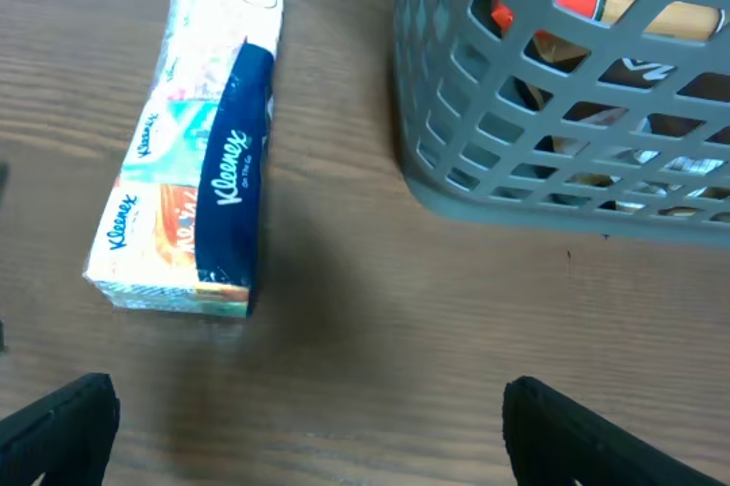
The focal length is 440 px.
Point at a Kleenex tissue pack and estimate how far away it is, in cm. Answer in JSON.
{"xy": [173, 251], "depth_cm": 20.2}
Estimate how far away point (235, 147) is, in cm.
23.0
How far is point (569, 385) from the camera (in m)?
0.26
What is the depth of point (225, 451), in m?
0.21
